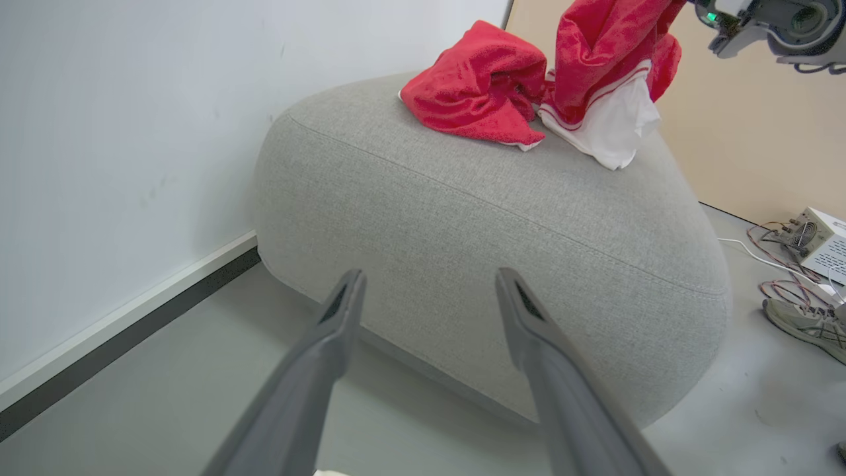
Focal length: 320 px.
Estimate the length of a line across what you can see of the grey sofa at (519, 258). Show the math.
True size: about 53.0 cm
Edge pixels: (254, 193), (731, 311)
Size in pixels = sqrt((731 - 254)^2 + (311 - 193)^2) = 491 px
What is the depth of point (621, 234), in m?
0.297
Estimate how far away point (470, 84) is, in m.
0.331
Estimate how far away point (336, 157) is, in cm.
34.4
